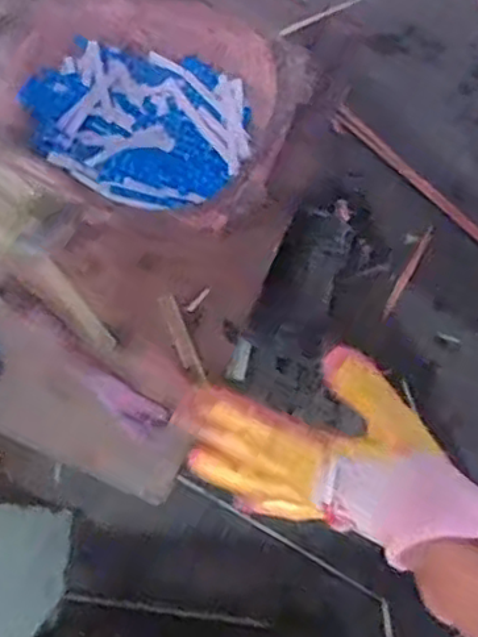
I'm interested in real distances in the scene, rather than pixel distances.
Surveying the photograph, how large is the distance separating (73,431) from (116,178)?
24.0 cm

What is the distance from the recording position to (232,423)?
1.747 feet

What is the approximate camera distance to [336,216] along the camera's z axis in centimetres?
102.6

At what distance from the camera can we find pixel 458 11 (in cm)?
186.1

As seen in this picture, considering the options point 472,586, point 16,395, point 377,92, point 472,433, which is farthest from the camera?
point 377,92

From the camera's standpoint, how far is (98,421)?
0.737 meters

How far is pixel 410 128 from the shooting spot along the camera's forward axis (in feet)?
5.426

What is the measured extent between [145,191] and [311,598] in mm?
961

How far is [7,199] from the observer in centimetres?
74.1

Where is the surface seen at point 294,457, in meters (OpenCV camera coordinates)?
(0.038, 0.090, 0.526)

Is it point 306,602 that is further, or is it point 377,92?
point 377,92

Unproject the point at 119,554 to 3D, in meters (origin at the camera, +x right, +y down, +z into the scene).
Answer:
(-0.196, 0.392, 1.415)

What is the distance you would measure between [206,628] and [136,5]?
1.068m

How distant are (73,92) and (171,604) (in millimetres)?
944

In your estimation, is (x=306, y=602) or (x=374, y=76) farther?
(x=374, y=76)

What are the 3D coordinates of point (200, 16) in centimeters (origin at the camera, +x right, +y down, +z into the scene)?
(-3.9, -30.0, 73.8)

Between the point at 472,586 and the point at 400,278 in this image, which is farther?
the point at 400,278

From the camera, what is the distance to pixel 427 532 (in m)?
0.482

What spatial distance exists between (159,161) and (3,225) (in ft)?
0.519

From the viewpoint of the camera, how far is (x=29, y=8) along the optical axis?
0.798 m

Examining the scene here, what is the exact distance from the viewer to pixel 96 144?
30.79 inches

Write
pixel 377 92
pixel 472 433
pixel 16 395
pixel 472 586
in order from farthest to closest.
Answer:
pixel 377 92 → pixel 472 433 → pixel 16 395 → pixel 472 586

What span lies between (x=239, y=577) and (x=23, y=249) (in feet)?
2.967
